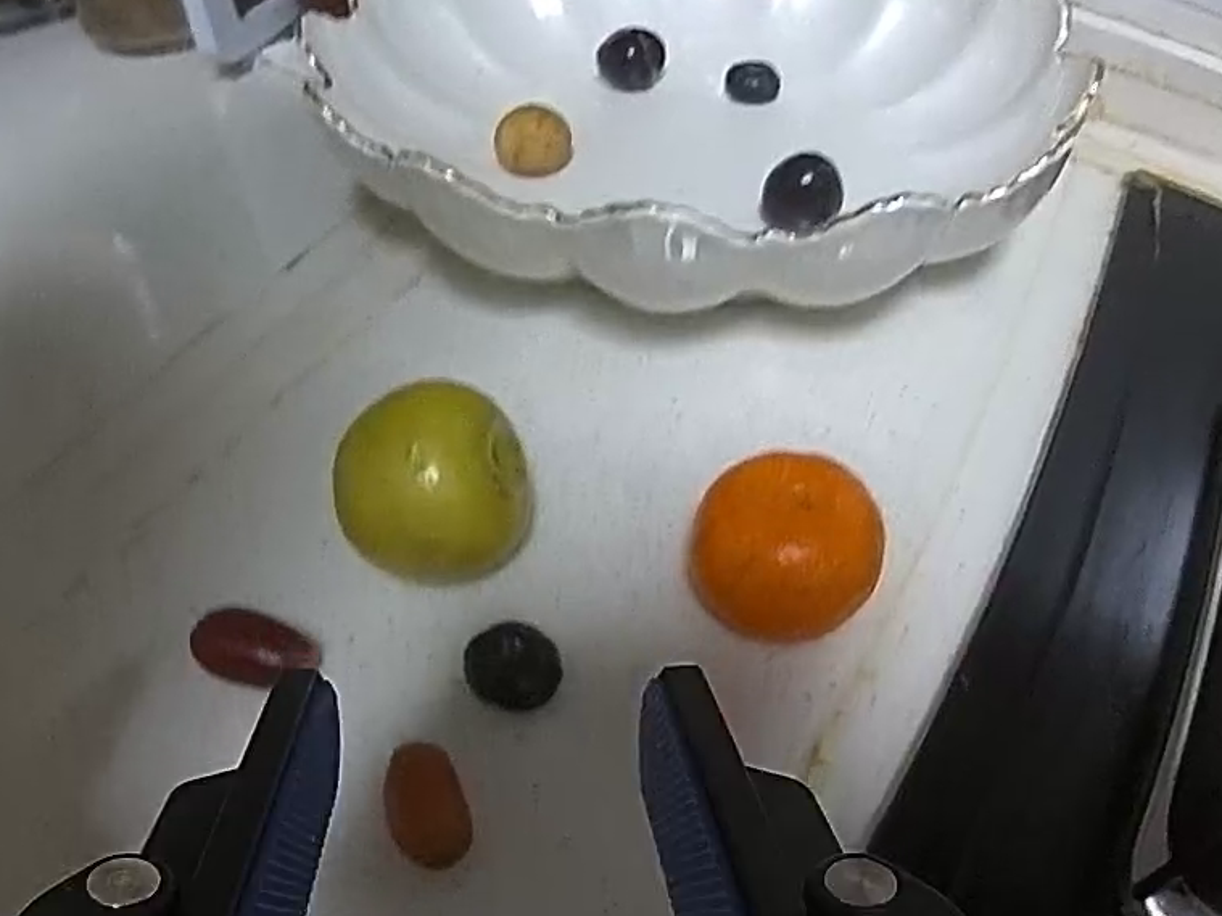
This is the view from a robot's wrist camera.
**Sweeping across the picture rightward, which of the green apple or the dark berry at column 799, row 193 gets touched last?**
The dark berry.

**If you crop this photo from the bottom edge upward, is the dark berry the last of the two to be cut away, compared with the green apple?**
Yes.

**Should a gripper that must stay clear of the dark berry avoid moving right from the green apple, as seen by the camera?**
Yes.

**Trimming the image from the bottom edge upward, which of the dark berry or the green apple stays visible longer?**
The dark berry.

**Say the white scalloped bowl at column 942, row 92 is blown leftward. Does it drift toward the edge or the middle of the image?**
The middle.

